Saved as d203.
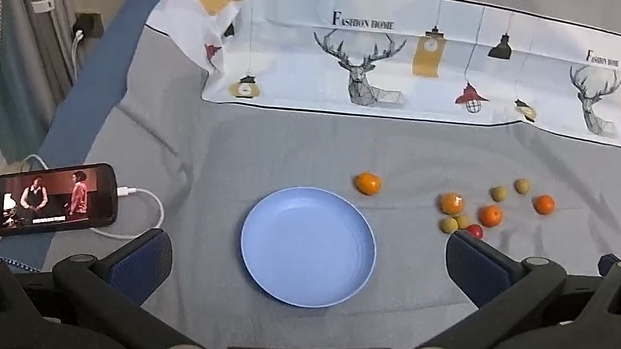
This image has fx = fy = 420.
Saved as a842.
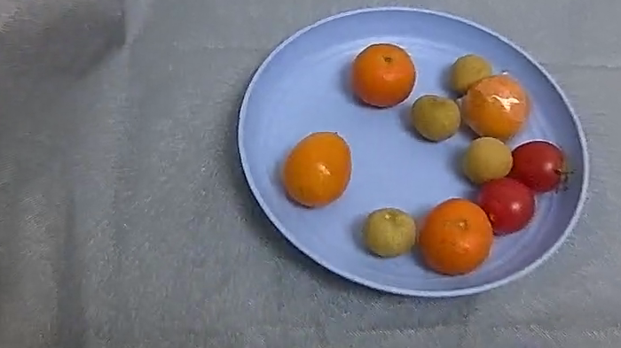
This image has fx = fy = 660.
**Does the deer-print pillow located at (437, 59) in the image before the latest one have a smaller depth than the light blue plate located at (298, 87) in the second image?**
no

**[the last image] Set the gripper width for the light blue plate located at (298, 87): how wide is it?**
around 18.9 centimeters

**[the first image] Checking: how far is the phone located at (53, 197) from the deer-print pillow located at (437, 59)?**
around 74.1 centimeters

